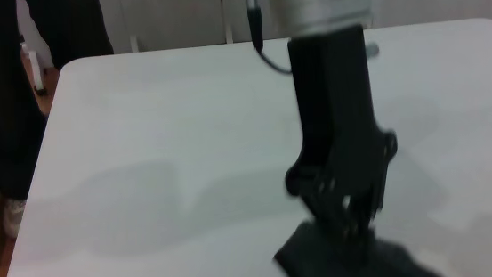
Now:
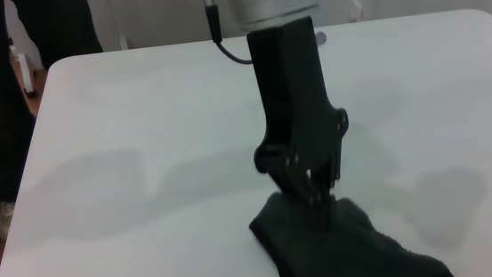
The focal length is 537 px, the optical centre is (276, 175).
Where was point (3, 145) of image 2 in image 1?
[12, 143]
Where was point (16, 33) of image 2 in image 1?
[27, 31]
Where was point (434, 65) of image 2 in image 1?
[447, 76]
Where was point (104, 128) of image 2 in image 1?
[115, 132]
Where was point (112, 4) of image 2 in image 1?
[124, 5]
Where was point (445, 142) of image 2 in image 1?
[457, 155]
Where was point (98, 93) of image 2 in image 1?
[110, 96]
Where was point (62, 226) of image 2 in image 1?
[72, 230]
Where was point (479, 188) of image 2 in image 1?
out of view
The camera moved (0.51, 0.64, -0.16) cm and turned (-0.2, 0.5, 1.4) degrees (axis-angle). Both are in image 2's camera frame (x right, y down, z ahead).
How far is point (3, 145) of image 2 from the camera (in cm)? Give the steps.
In image 1: (12, 143)
Lens distortion: small
With the camera's turn undone = (12, 143) rotated by (0.2, -0.5, -1.4) degrees = (5, 148)
Parallax in y = 148 - 145 = 3 px, too small to triangulate
Estimated depth ~ 134.0 cm
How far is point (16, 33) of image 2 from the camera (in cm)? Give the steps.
In image 1: (27, 31)
Lens distortion: small
With the camera's turn undone = (27, 31) rotated by (0.2, -0.5, -1.4) degrees = (18, 35)
Parallax in x = 18 - 16 = 2 px, too small to triangulate
Estimated depth ~ 189.1 cm
